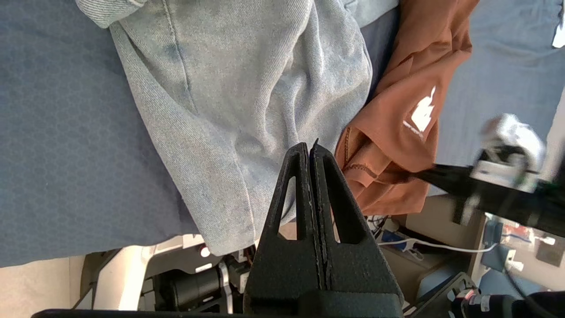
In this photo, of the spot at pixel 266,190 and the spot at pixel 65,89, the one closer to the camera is the spot at pixel 65,89.
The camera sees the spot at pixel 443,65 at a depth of 41 centimetres.
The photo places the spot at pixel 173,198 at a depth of 26 centimetres.
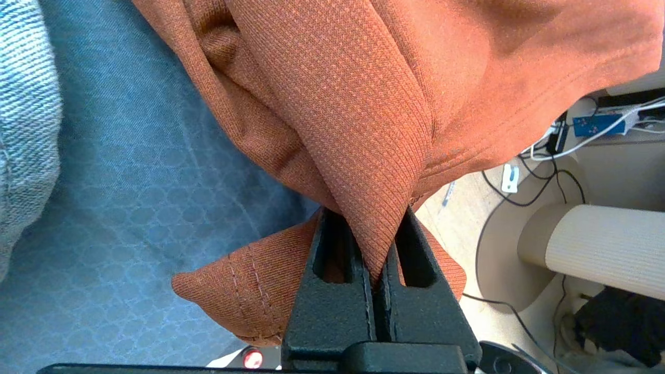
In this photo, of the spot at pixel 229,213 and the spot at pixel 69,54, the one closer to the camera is the spot at pixel 69,54.
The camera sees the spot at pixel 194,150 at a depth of 13 centimetres.
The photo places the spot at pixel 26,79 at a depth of 8 centimetres.
